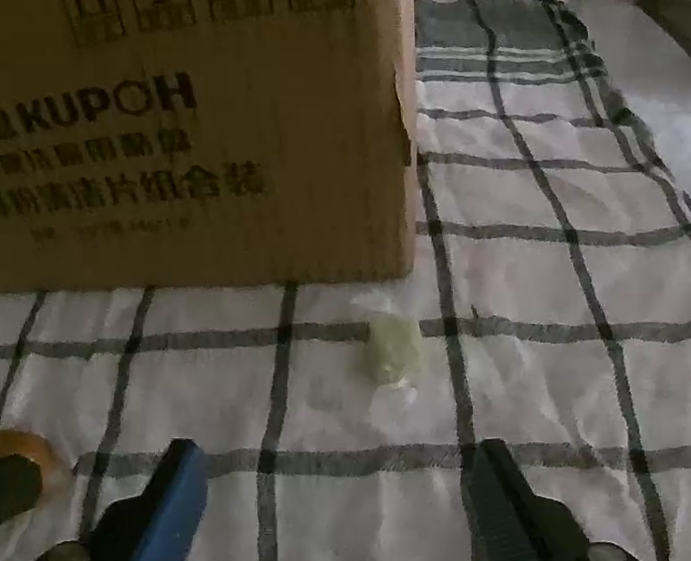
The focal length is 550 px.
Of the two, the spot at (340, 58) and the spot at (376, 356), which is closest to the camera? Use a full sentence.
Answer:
Between the spot at (340, 58) and the spot at (376, 356), the one closer to the camera is the spot at (340, 58).
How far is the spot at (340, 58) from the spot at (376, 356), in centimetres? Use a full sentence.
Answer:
The spot at (340, 58) and the spot at (376, 356) are 9.6 centimeters apart.
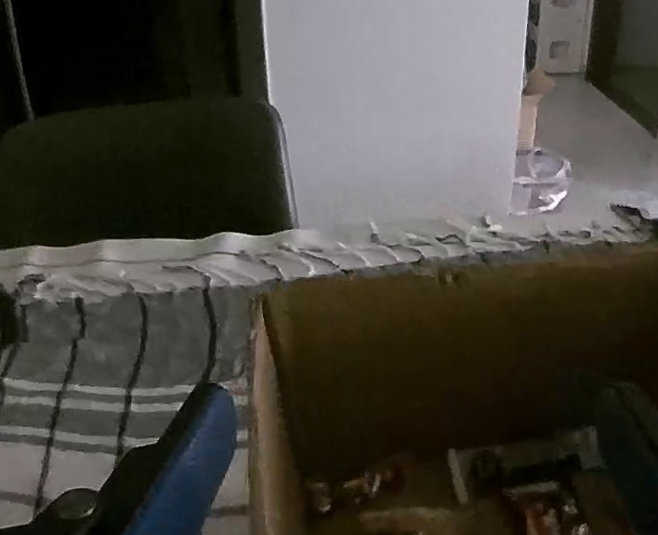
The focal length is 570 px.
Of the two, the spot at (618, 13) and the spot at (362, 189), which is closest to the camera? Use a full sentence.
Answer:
Between the spot at (618, 13) and the spot at (362, 189), the one closer to the camera is the spot at (362, 189).
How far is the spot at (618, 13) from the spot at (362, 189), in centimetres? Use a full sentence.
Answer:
The spot at (618, 13) and the spot at (362, 189) are 242.9 centimeters apart.
